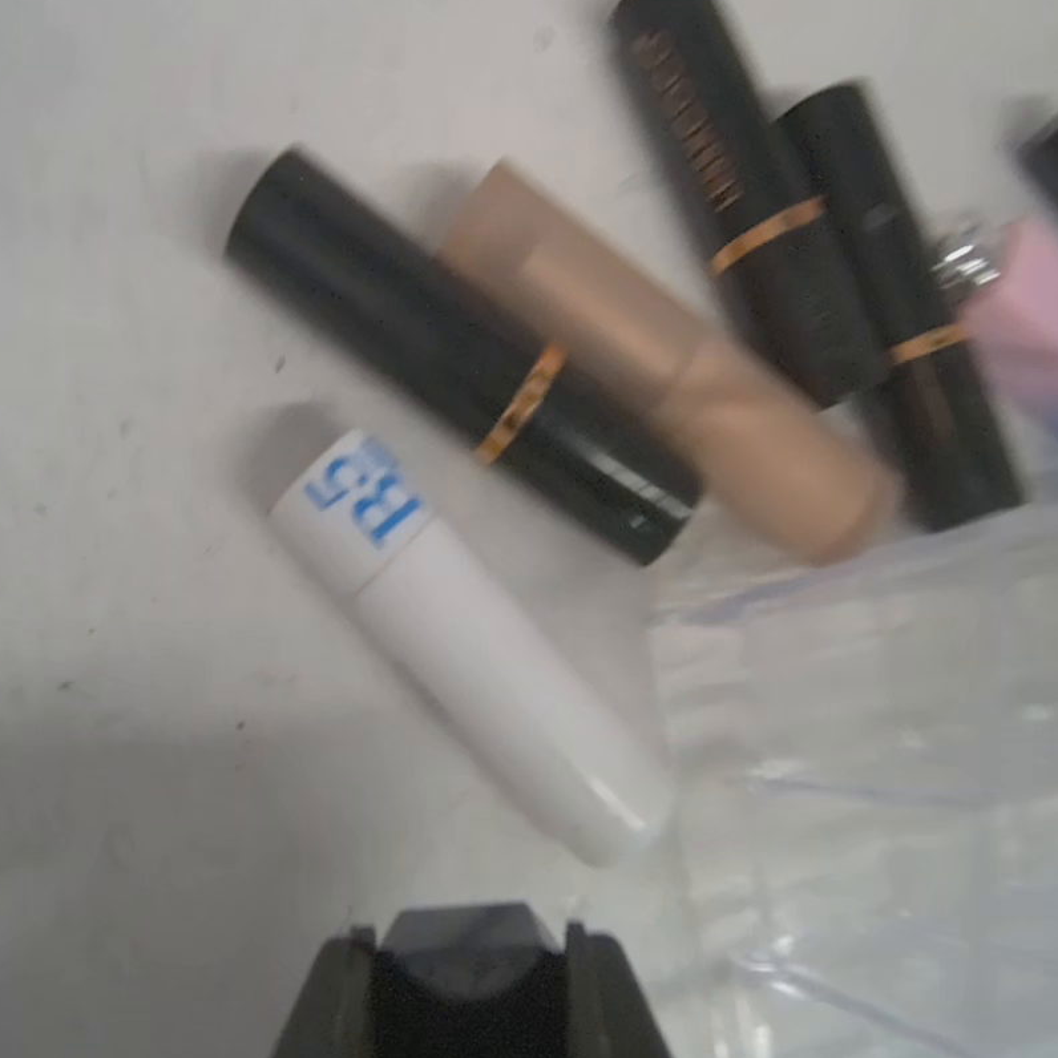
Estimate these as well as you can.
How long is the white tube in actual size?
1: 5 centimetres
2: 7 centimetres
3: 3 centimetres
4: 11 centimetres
2
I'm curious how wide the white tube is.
2 centimetres
